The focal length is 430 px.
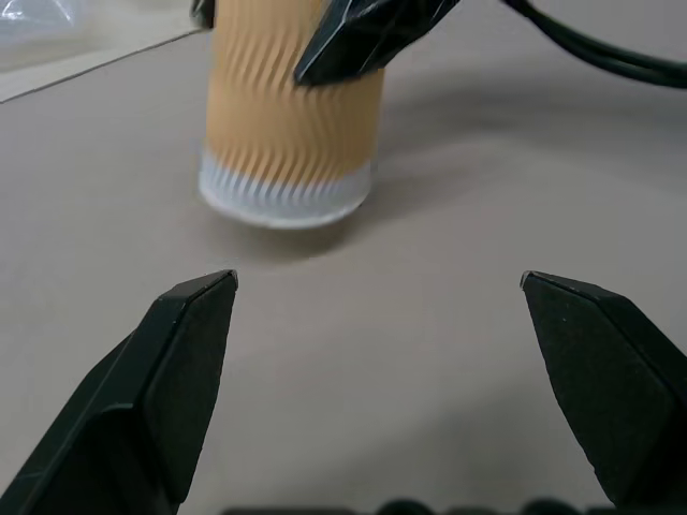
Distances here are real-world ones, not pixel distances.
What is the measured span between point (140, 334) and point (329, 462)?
0.069m

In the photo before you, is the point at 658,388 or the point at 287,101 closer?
the point at 658,388

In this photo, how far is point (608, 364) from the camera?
0.235 ft

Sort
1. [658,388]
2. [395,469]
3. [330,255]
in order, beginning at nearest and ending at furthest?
[658,388]
[395,469]
[330,255]

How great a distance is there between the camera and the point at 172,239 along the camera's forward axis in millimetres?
185

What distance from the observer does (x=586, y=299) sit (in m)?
0.077

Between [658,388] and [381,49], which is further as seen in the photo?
[381,49]

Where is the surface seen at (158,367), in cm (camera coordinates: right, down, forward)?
(-2.7, 1.6, 6.3)

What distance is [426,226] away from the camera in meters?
0.196

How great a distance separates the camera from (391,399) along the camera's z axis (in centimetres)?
13.0

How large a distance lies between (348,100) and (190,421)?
11.7cm

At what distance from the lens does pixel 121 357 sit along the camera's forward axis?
6.4 centimetres

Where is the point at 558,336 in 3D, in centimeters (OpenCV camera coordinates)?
(4.4, 1.6, 8.6)

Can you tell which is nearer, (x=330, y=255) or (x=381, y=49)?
(x=381, y=49)

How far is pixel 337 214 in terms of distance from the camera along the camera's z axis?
0.581ft

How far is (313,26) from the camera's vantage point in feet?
0.426

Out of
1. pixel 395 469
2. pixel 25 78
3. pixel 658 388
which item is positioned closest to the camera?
pixel 658 388

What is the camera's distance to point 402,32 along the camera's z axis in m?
0.135

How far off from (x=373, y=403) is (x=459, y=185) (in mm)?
131

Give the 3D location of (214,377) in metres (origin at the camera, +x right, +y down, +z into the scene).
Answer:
(-0.025, 0.023, 0.082)

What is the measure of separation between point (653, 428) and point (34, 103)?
34.3 cm

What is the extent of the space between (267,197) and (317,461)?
95mm

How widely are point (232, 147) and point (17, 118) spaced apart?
0.625 feet
